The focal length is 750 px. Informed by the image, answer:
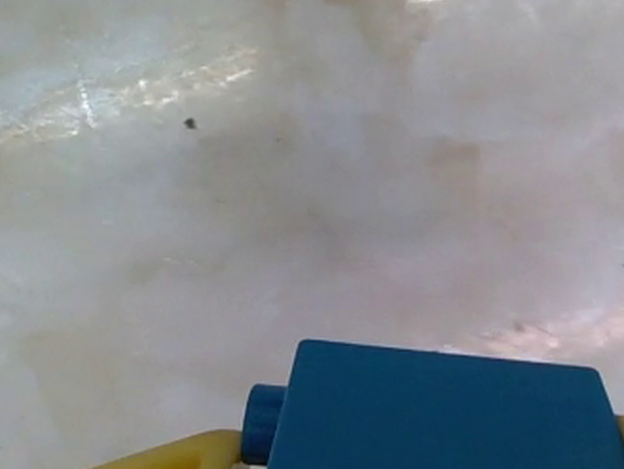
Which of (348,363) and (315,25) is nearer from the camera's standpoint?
(348,363)

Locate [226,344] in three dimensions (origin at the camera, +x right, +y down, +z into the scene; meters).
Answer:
(-0.016, 0.021, 0.149)

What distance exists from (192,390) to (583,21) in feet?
0.336

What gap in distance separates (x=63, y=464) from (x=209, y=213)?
0.060 m

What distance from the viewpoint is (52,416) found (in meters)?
0.155

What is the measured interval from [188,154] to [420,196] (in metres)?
0.043

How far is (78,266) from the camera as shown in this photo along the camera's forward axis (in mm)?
145

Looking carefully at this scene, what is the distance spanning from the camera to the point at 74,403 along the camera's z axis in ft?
0.504

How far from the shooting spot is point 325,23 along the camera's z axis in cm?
13.0

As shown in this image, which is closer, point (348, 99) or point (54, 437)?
point (348, 99)

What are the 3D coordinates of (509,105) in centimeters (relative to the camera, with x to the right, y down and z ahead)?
(3.6, -2.4, 13.4)

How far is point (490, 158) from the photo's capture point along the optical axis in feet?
0.449

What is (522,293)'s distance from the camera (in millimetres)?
145

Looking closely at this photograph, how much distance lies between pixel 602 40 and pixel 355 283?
0.065 m

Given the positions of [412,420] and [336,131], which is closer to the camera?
[412,420]

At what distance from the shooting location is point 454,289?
0.476 feet

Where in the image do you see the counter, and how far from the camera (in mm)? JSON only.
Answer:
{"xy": [393, 18], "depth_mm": 129}

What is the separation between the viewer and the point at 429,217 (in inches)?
5.54
